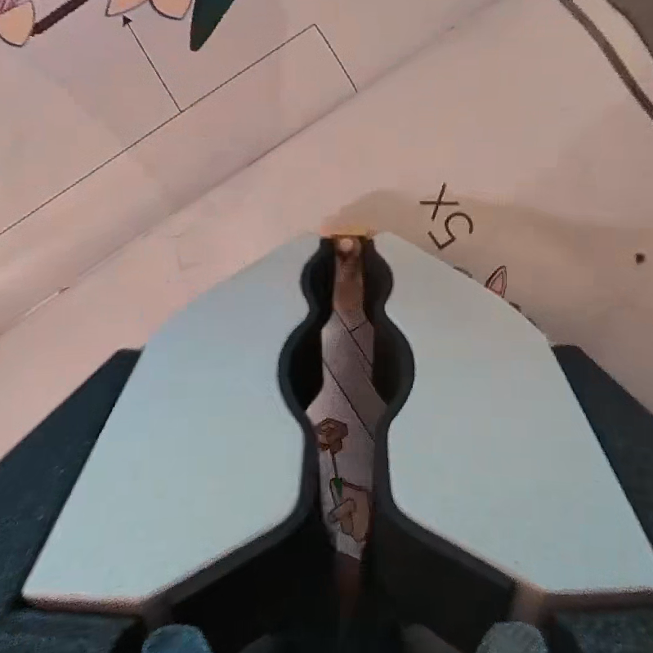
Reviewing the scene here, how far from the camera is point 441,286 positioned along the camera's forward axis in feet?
0.354

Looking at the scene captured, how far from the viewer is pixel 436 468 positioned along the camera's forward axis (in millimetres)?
77

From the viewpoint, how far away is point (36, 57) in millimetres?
172

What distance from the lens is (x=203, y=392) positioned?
0.089 metres

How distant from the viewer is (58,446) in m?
0.082

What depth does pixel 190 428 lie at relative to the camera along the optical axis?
84 millimetres

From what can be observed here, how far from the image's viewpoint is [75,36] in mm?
170

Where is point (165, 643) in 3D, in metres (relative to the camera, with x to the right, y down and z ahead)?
(-0.014, 0.028, 0.062)

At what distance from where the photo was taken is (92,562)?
69 millimetres

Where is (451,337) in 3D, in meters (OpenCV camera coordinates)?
(0.019, 0.001, 0.097)

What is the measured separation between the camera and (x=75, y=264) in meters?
0.162
